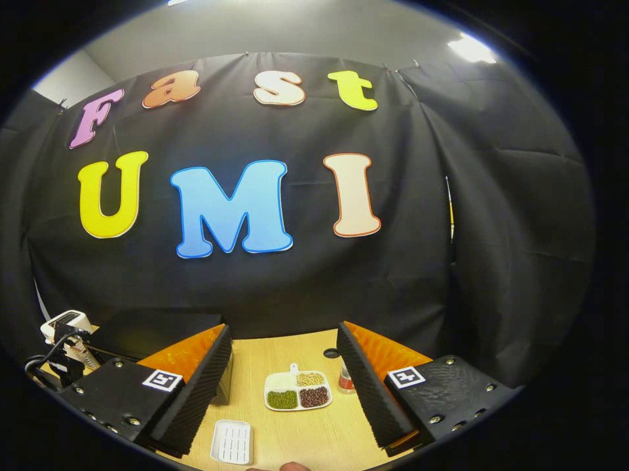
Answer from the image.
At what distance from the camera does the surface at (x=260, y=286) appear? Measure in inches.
It's 22.5 inches away.

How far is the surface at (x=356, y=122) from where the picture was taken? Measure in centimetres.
The surface at (x=356, y=122) sits about 64.2 centimetres away.

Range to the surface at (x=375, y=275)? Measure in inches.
Close to 26.1 inches.

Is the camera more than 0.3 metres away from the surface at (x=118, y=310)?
Yep.

